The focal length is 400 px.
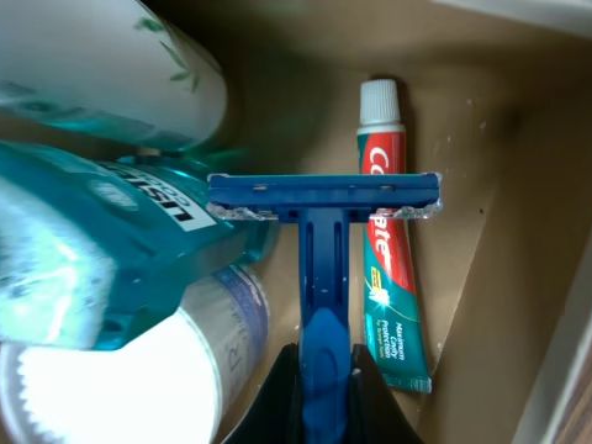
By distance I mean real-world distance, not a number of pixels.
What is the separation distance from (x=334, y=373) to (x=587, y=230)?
0.078 metres

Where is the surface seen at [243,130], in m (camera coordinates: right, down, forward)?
(-0.026, -0.047, 0.207)

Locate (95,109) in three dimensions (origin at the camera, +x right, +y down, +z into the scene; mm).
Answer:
(-56, -32, 117)

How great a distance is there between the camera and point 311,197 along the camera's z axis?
0.079 m

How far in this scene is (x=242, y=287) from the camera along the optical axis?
0.192m

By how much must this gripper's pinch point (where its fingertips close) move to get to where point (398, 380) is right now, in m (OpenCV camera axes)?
(0.043, 0.043, 0.096)

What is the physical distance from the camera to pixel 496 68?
0.457 feet

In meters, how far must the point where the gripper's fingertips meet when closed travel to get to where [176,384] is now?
0.076

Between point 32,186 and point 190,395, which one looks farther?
point 190,395

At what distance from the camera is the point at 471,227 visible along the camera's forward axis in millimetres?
187

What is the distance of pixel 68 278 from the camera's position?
0.081 metres

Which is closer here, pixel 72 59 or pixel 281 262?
pixel 72 59

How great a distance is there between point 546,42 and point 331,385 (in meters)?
0.111

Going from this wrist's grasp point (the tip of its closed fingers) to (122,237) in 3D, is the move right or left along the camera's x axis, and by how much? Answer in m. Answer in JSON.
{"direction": "left", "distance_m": 0.045}

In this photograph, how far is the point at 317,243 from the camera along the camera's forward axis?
80 mm

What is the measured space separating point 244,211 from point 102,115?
6.5cm

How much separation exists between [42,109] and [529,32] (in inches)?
5.22

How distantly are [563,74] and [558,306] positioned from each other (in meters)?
0.077

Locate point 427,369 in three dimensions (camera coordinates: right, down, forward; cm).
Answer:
(6.5, 7.3, 19.1)

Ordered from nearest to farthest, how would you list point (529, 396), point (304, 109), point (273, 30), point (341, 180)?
point (341, 180) < point (529, 396) < point (273, 30) < point (304, 109)

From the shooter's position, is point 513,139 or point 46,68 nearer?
point 46,68

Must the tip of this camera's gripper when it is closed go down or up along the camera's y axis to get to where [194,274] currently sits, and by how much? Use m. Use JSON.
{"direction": "up", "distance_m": 0.019}

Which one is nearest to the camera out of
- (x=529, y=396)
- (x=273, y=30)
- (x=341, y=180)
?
(x=341, y=180)

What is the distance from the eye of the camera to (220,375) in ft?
0.481

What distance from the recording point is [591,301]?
0.088m

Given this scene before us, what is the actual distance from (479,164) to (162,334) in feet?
0.506

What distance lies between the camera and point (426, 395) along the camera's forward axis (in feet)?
0.652
